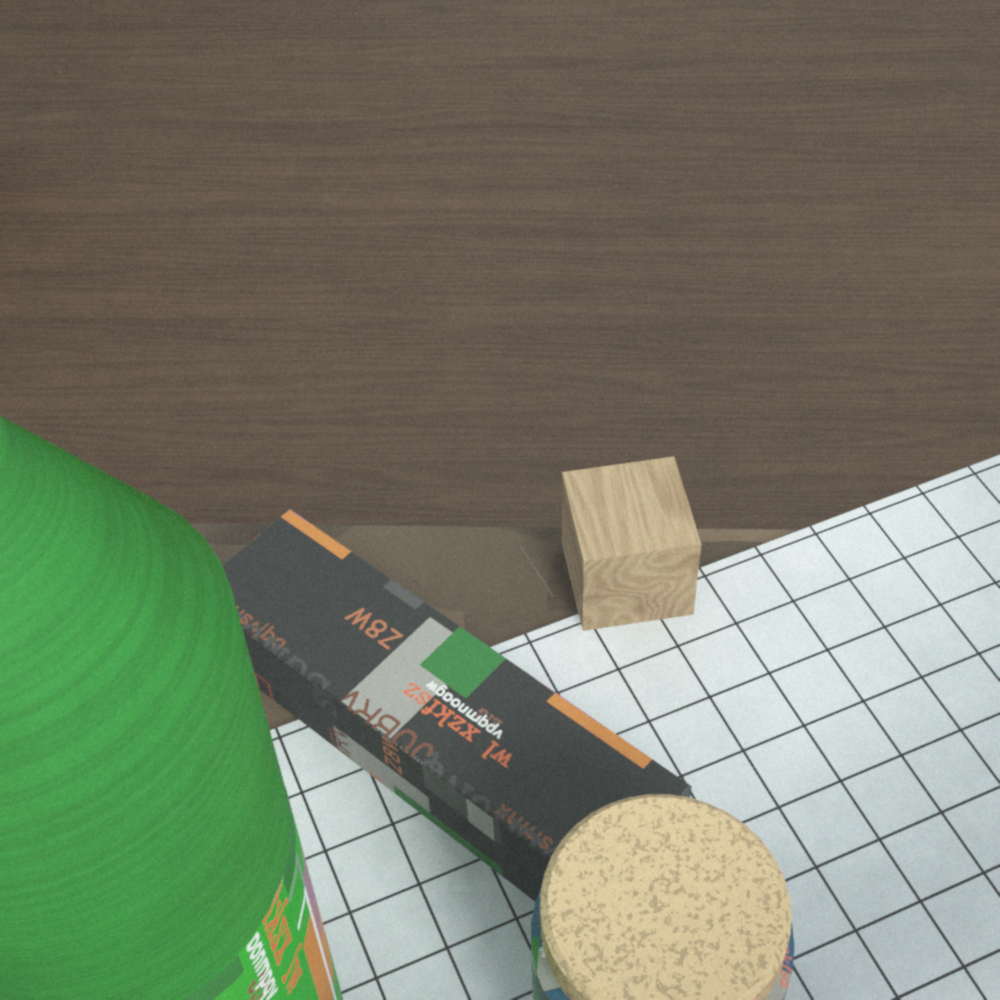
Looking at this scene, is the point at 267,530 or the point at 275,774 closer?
the point at 275,774

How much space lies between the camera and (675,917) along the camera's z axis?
39.2cm

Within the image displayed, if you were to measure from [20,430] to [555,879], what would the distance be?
0.20 meters

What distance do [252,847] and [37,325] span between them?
5.722 ft

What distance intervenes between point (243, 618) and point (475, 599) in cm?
9.6

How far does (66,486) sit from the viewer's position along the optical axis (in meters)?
0.27

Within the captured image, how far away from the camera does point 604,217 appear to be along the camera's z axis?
2058 mm

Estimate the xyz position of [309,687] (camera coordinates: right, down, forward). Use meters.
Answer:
(-0.065, 0.064, 0.527)

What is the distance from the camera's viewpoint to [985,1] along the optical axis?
235.6cm

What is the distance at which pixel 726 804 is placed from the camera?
52.9 cm

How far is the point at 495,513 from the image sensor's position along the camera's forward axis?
1736 millimetres

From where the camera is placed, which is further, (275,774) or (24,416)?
(24,416)

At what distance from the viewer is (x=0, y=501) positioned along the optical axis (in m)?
0.25

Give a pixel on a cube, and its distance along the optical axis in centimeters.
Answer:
(629, 543), 55.0 centimeters

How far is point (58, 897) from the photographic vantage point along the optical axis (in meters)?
0.28

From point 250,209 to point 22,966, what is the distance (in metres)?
1.87

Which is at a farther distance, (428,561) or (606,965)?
(428,561)

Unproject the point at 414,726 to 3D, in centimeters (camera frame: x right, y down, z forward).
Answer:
(-2.8, 7.4, 50.9)
